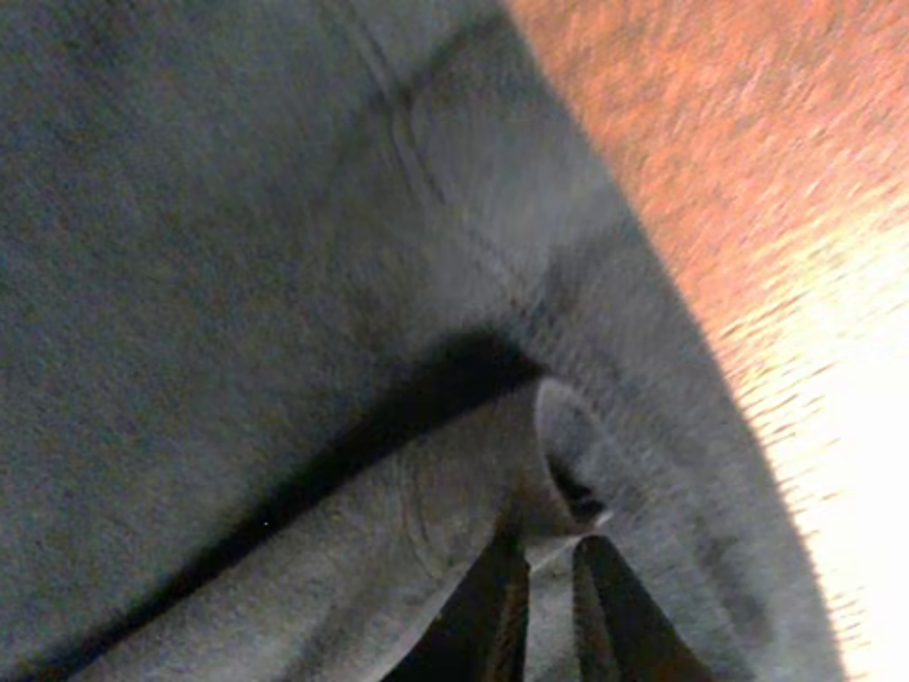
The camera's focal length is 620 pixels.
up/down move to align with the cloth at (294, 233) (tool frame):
Up: 4.2 cm
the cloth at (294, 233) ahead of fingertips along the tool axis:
3.6 cm
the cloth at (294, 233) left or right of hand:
Left
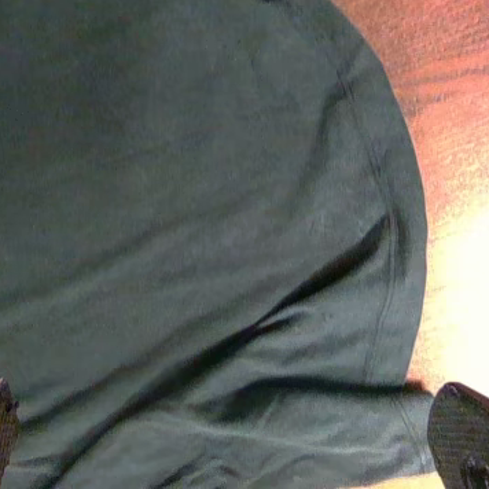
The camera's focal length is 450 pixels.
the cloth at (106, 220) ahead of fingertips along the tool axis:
22.0 cm
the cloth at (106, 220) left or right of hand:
Left
